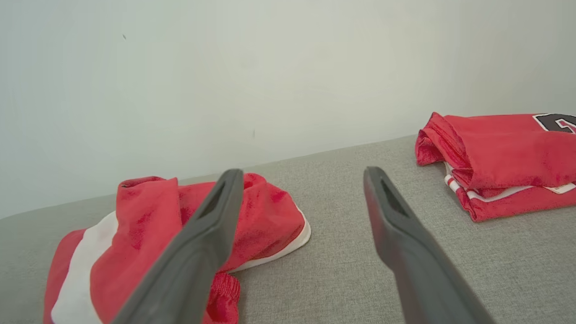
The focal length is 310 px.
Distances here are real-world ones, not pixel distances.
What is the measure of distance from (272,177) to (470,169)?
254 mm

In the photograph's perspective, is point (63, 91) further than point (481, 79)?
Yes

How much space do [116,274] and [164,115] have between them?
0.514 metres

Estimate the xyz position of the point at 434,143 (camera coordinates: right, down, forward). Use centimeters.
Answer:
(16.7, -2.2, 33.4)

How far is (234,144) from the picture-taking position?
26.80 inches

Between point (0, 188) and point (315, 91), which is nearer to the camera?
point (315, 91)

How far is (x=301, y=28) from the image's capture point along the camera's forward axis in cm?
57.5

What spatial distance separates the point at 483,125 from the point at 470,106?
1.004 ft

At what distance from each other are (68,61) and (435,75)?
73.6 cm

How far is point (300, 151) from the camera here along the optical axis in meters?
0.674

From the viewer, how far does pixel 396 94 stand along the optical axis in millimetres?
607

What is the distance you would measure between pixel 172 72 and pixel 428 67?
50.9cm

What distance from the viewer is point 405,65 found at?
1.914 ft

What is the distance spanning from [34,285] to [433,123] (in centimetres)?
48.3

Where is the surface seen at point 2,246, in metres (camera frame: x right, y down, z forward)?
(-0.407, 0.121, 0.447)

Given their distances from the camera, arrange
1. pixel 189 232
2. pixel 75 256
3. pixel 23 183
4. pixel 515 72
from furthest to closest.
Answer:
pixel 23 183 > pixel 515 72 > pixel 75 256 > pixel 189 232

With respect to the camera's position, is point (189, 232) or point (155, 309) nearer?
point (155, 309)

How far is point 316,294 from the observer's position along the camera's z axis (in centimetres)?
23.1

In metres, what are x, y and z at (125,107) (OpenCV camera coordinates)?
(-0.339, -0.114, 0.666)

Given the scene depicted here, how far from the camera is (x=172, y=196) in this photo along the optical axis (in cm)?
22.1

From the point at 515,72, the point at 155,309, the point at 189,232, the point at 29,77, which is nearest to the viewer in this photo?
the point at 155,309

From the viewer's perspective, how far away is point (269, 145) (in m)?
0.676

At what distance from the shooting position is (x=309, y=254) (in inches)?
10.57
